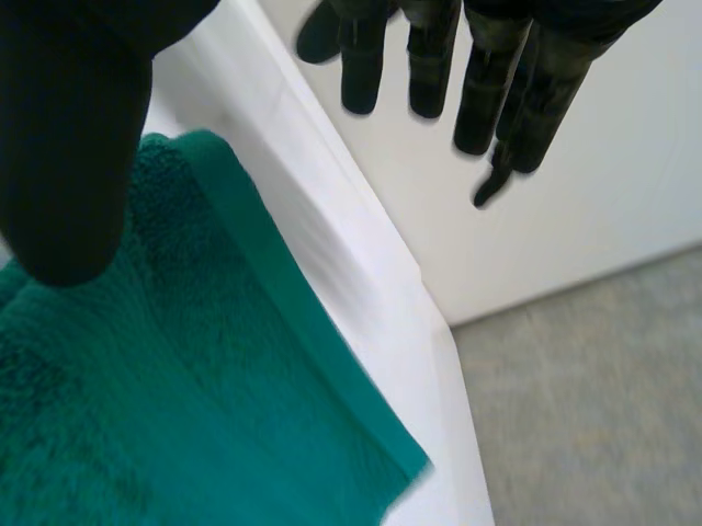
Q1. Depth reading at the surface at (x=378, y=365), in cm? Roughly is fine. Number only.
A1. 38

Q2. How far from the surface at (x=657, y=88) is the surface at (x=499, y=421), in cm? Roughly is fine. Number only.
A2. 50

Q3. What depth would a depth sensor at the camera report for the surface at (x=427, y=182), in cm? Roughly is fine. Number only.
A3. 61

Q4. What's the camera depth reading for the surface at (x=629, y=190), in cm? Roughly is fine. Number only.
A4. 62

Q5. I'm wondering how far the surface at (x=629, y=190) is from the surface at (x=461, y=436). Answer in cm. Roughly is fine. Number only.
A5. 42

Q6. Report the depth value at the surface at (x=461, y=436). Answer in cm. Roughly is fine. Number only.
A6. 56

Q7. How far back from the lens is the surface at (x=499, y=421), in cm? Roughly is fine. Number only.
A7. 65

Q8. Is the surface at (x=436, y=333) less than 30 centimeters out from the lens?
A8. No

